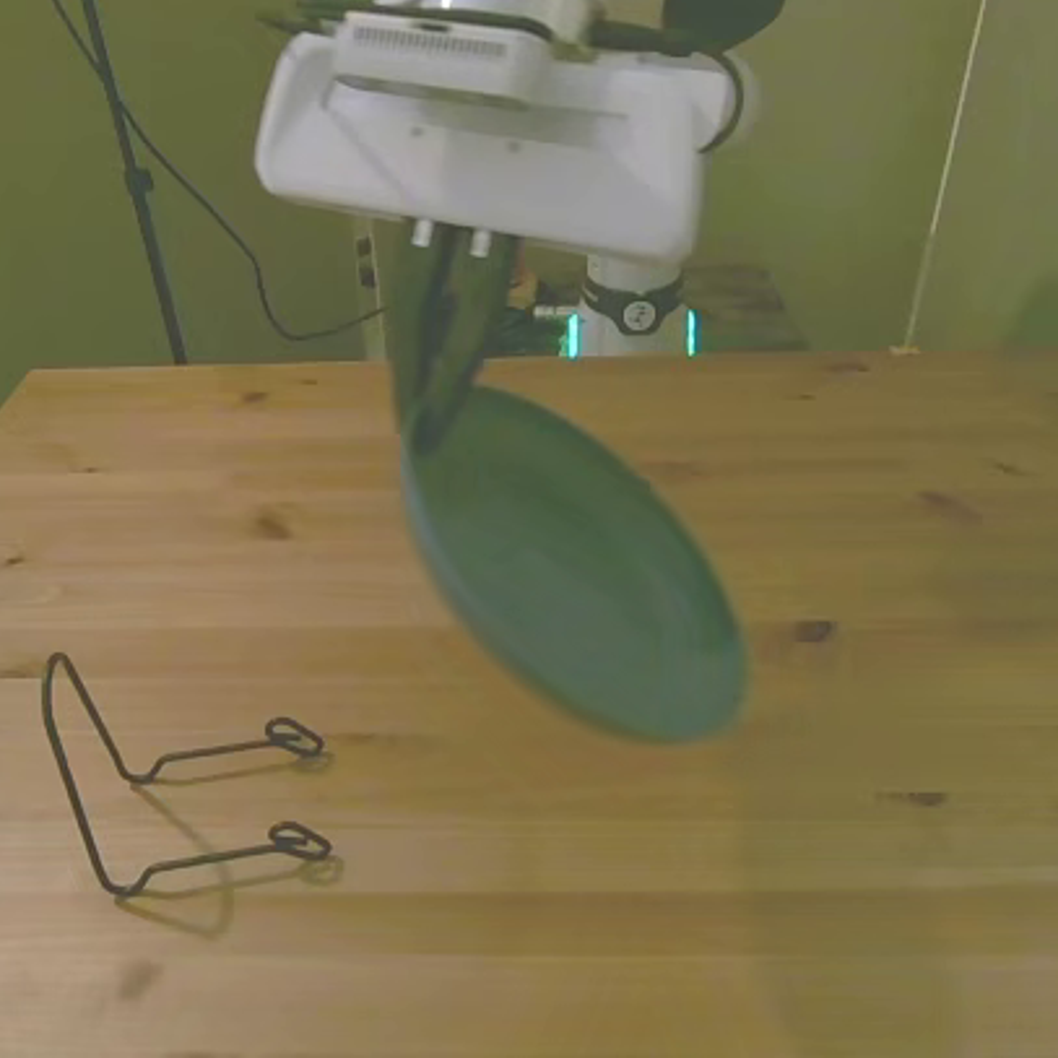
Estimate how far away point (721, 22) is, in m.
0.489
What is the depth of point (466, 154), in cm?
42.1
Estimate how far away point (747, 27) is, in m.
0.499
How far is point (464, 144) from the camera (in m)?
0.422
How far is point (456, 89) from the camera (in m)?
0.426
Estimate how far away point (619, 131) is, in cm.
40.5
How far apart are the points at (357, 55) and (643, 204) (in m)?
0.143
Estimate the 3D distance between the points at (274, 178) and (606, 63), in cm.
15.6
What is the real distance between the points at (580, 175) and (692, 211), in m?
0.047
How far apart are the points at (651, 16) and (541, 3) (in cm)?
12.6
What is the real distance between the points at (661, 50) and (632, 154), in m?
0.049
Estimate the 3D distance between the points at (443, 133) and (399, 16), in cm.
5.2
